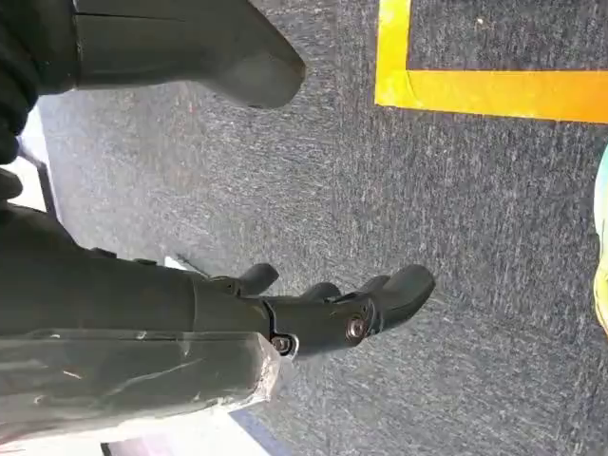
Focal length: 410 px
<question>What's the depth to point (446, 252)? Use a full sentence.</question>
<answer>From the lens, point (446, 252) is about 71.2 cm away.</answer>
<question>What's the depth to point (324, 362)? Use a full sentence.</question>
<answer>From the lens, point (324, 362) is about 103.9 cm away.</answer>
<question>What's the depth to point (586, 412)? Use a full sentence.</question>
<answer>From the lens, point (586, 412) is about 59.6 cm away.</answer>
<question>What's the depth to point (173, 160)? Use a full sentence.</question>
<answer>From the lens, point (173, 160) is about 140.2 cm away.</answer>
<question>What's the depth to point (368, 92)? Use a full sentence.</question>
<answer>From the lens, point (368, 92) is about 75.8 cm away.</answer>
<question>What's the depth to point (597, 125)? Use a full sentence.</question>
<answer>From the lens, point (597, 125) is about 51.0 cm away.</answer>
